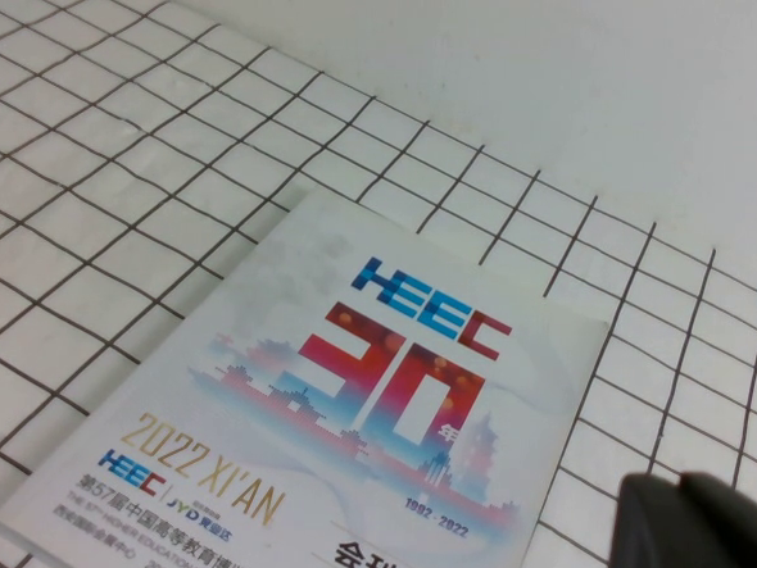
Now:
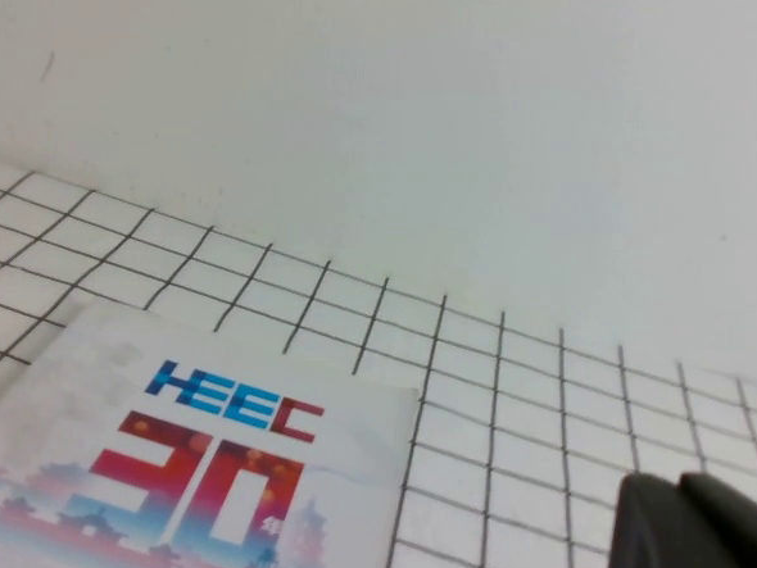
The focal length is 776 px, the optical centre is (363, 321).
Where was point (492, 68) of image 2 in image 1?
out of view
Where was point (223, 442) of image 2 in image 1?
[414, 346]
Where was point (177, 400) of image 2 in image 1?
[378, 298]
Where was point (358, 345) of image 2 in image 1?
[554, 265]
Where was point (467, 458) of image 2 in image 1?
[645, 400]
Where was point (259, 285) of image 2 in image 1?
[466, 189]
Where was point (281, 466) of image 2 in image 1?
[464, 377]
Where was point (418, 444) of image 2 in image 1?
[598, 377]
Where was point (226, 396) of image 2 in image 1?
[422, 301]
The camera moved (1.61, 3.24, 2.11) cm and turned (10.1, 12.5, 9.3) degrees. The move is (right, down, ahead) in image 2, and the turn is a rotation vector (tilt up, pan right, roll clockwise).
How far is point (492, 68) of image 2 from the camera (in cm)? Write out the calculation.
Match in image 1: out of view, so can't triangulate
Depth by eye ≈ 53.3 cm
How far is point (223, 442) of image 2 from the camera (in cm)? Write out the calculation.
Match in image 1: (414, 346)
Lens distortion: small
With the camera's turn undone = (414, 346) rotated by (-10.1, -12.5, -9.3) degrees = (258, 491)
Parallax in y = 491 - 442 = 49 px
Pixels from centre = 491 - 321 = 170 px
Depth = (focal length × move down - pixels from centre × move ahead) / parallax = (776 × 3.24 - 170 × 2.11) / 49 = (2514.24 - 358.7) / 49 = 2155.54 / 49 = 44.0 cm
